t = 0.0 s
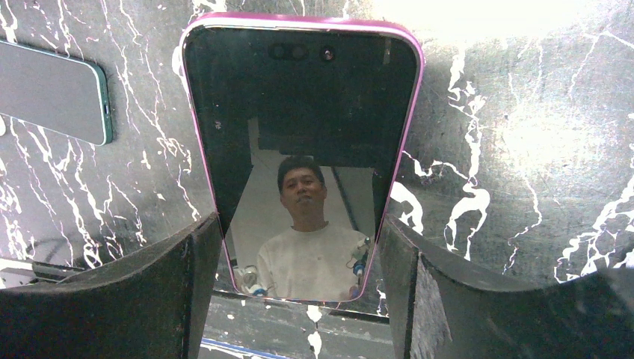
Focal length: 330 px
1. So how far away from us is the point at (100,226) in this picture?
approx. 340 millimetres
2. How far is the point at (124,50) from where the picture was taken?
approx. 249 millimetres
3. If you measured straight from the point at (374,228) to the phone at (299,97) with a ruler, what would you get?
approx. 64 millimetres
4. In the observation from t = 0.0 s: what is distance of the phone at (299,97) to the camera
approx. 99 millimetres
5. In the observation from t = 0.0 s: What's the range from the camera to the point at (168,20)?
approx. 227 millimetres
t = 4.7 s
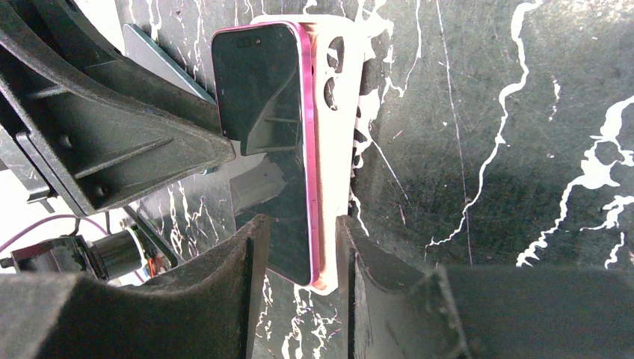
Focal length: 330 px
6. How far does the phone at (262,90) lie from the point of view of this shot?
approx. 166 millimetres
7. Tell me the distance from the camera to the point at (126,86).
approx. 186 millimetres
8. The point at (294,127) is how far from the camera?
approx. 159 millimetres
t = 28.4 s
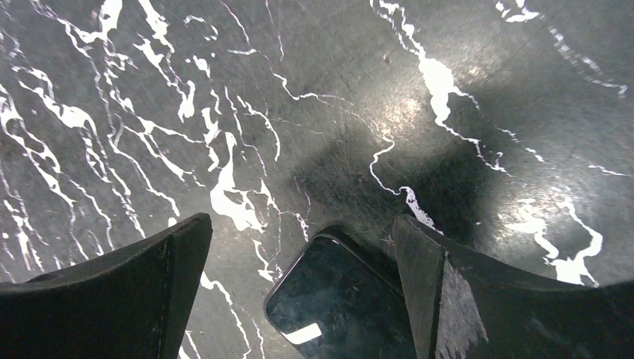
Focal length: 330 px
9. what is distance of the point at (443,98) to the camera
approx. 137 millimetres
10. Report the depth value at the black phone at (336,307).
approx. 167 millimetres
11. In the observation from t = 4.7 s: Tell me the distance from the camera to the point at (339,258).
approx. 128 millimetres
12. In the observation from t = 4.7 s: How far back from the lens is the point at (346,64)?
approx. 150 millimetres
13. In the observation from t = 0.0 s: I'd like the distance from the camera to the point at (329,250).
approx. 144 millimetres
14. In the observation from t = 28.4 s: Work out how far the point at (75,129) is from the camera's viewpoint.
approx. 226 millimetres
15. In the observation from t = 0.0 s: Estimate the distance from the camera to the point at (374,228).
approx. 135 millimetres
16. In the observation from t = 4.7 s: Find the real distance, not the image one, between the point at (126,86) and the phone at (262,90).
approx. 85 millimetres
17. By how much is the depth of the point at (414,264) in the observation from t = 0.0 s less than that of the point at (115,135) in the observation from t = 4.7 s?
62 millimetres
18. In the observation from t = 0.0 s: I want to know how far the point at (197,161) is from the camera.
approx. 263 millimetres
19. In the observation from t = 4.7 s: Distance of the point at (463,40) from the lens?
approx. 114 millimetres
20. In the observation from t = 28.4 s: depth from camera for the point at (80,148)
approx. 228 millimetres
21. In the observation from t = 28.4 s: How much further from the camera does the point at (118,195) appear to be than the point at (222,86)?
approx. 48 millimetres
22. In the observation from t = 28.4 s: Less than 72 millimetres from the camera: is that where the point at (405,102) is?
no
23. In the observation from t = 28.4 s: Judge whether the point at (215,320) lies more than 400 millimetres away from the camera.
no
